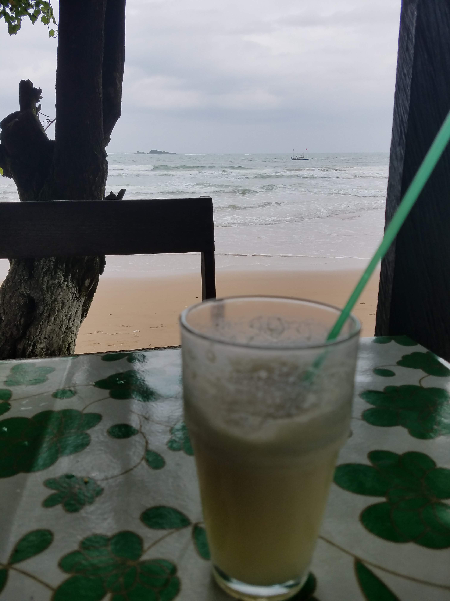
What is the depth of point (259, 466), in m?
0.20
